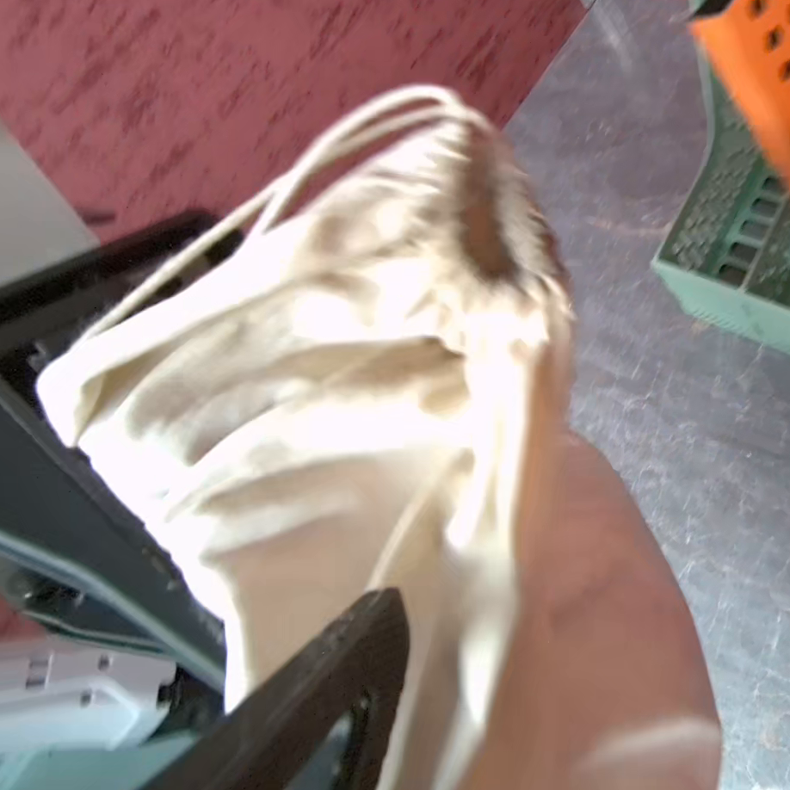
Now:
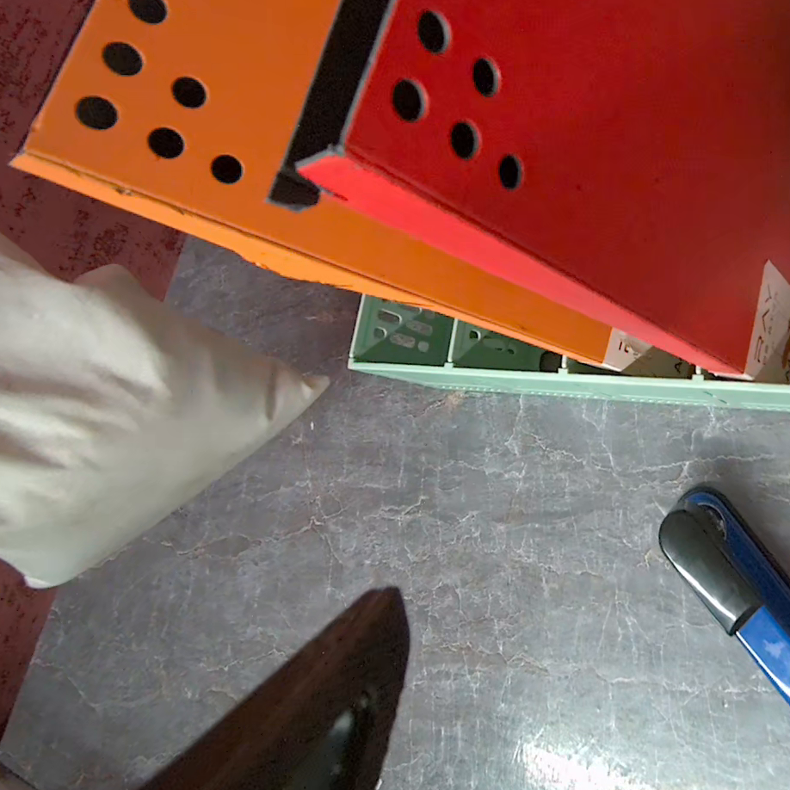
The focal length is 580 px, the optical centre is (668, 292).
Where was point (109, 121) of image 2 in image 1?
[757, 15]
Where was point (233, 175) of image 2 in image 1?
[787, 76]
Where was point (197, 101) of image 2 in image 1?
out of view
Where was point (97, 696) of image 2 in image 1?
hidden
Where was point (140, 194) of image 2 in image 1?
[747, 67]
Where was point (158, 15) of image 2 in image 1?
out of view
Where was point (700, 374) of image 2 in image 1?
out of view
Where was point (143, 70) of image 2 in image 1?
out of view
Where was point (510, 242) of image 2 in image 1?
out of view
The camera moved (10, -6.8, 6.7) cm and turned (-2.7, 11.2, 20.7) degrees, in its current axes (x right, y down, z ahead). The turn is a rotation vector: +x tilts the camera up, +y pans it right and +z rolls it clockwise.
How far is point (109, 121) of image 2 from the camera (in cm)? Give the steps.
In image 1: (757, 15)
Lens distortion: small, but non-square pixels can throw off triangulation
Depth by eye ≈ 15.3 cm
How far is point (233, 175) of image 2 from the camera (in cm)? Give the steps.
In image 1: (787, 76)
Lens distortion: small, but non-square pixels can throw off triangulation
Depth by eye ≈ 17.7 cm
